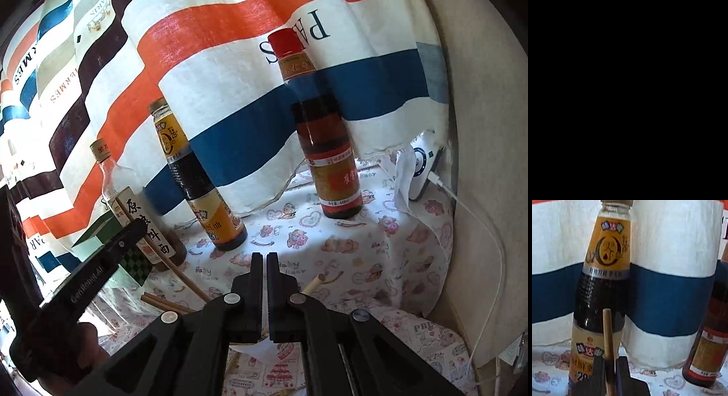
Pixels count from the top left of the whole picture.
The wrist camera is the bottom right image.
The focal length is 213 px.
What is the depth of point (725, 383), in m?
0.311
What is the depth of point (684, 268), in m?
0.185
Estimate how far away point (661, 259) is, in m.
0.189
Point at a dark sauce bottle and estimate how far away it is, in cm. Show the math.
Location: (603, 298)
Edge pixels: (576, 291), (628, 298)
Size in the image = √((628 - 576)² + (298 - 291)²) = 52 px
Physical size ≈ 5.6 cm
Depth = focal length × physical size / size in the image = 213 × 5.6 / 52 = 22.9 cm
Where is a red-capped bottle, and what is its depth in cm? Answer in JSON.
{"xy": [722, 312], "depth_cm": 26.9}
